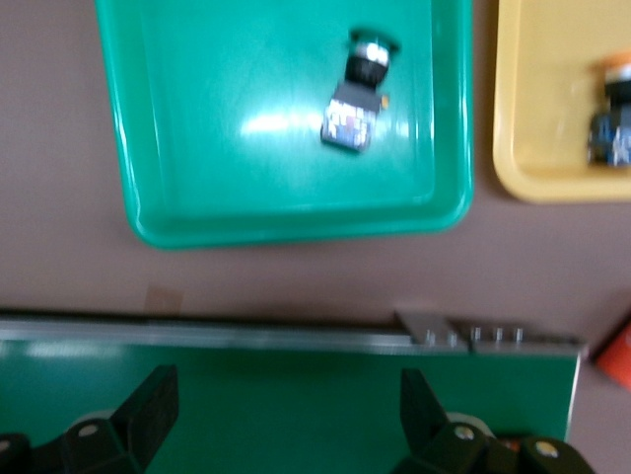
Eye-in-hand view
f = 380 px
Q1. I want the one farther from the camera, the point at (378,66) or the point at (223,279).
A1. the point at (223,279)

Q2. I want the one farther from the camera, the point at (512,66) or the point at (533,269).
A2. the point at (533,269)

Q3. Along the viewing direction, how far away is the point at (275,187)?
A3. ~29.6 cm

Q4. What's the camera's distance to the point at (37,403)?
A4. ~24.8 cm

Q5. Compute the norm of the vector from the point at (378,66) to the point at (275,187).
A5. ~11.3 cm

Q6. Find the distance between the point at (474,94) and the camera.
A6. ~28.2 cm

